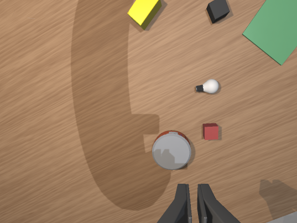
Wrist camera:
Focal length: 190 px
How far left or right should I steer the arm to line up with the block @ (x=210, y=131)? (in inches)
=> 2.2 right
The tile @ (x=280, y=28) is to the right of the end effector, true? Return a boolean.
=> true
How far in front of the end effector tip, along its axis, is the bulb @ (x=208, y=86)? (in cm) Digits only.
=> 26.8
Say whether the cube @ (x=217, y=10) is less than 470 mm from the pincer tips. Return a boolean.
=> true
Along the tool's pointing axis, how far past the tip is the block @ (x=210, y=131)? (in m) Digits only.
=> 0.268
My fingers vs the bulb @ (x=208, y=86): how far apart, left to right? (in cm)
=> 4.9 right
